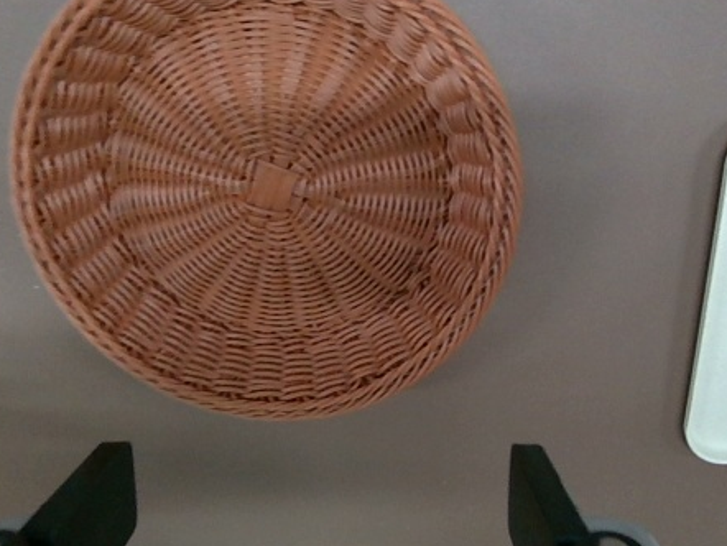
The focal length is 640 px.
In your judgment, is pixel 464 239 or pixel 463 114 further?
pixel 464 239

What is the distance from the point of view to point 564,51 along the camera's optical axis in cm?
38.1

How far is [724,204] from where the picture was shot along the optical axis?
0.411m

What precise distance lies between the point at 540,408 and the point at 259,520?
0.246m

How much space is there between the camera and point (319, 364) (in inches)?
17.13

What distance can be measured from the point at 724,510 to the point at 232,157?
0.473 meters

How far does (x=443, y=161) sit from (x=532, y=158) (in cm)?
6.1

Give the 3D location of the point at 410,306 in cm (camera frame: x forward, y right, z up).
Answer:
(42.2, 3.1, -2.2)

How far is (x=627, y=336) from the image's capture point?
17.94 inches

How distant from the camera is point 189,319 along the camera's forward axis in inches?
17.24

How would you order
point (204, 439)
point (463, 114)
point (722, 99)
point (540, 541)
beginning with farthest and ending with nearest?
point (204, 439)
point (722, 99)
point (463, 114)
point (540, 541)

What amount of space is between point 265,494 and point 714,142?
1.371 ft

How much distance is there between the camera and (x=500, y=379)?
1.548 feet

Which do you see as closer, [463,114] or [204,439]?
[463,114]

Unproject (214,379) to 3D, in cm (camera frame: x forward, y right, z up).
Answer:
(42.7, -9.8, -7.0)

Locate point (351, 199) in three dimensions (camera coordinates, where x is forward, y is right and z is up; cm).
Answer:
(40.7, -0.8, 4.7)

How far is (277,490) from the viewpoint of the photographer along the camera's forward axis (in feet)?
1.699

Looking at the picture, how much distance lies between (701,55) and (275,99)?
0.261 m

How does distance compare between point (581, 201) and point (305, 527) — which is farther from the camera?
point (305, 527)

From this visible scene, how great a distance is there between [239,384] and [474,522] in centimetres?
23.8

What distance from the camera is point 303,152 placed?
396mm

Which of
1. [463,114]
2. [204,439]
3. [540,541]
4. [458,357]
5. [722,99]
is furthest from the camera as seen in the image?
[204,439]

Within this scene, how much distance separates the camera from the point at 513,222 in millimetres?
362
